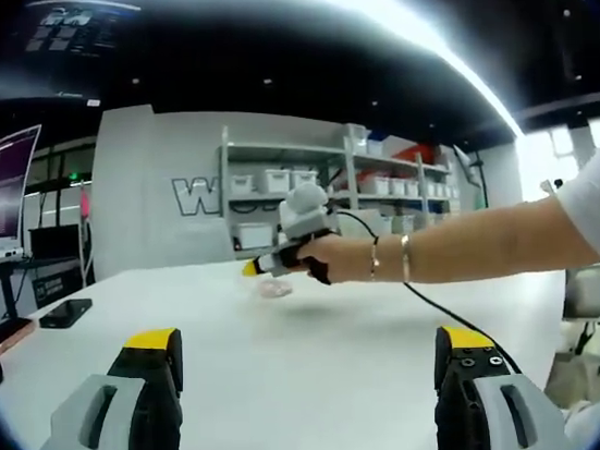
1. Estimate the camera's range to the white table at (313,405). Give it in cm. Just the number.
13
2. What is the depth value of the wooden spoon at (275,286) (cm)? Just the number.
not in view
